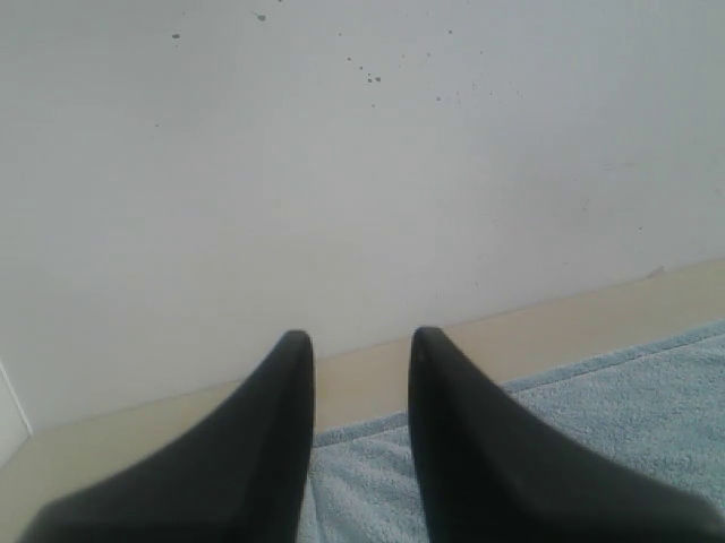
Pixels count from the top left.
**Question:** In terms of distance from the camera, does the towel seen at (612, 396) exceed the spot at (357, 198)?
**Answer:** no

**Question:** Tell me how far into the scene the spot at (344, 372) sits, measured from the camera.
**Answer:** 64.3 cm

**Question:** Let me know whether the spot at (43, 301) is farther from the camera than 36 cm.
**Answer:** yes

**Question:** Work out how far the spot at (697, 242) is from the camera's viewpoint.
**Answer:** 68.1 cm

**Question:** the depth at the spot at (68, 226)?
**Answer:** 64.6 cm

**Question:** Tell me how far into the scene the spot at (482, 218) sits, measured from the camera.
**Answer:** 66.5 cm

